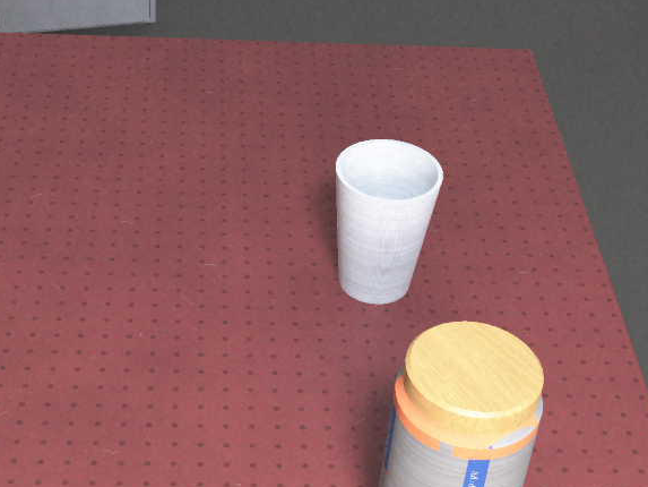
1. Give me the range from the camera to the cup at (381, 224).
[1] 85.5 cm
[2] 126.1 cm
1
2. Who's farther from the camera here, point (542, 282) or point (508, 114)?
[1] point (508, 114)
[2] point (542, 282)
1
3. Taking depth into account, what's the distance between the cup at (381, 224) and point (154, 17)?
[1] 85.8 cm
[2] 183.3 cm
2
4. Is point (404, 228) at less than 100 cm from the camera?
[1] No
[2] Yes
2
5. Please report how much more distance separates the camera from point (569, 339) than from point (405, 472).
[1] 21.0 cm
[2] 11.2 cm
1
